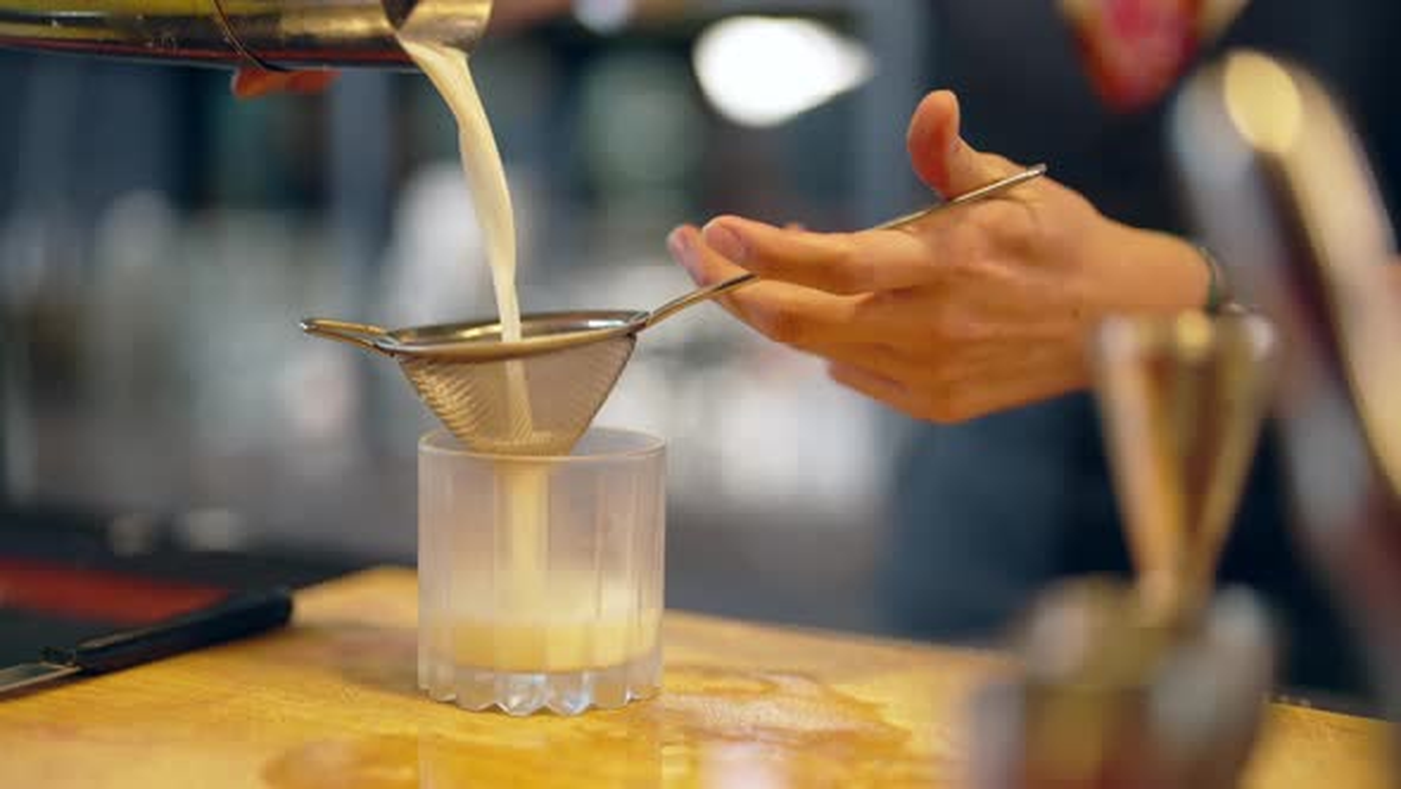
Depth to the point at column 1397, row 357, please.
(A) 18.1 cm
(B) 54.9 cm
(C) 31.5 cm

(B)

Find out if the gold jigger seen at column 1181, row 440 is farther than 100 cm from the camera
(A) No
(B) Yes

(A)

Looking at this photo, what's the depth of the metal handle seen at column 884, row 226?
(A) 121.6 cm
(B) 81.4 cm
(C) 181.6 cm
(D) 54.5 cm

(B)

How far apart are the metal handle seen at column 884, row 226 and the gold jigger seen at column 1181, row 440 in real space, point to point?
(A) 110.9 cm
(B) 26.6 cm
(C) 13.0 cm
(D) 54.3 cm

(B)

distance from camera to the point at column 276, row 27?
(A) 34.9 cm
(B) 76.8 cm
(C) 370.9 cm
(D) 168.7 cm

(B)

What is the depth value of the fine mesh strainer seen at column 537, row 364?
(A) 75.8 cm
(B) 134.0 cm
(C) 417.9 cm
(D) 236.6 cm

(A)

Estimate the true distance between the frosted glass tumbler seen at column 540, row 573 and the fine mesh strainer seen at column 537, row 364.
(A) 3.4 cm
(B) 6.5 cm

(B)

